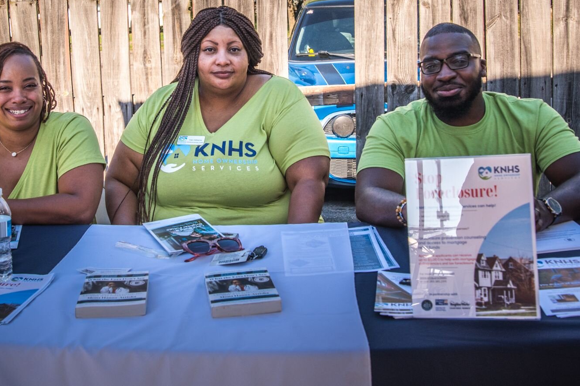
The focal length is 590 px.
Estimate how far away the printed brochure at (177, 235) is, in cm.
213.5
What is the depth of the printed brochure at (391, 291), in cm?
152.1
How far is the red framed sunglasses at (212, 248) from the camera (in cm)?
193.4
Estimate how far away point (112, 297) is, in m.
1.508
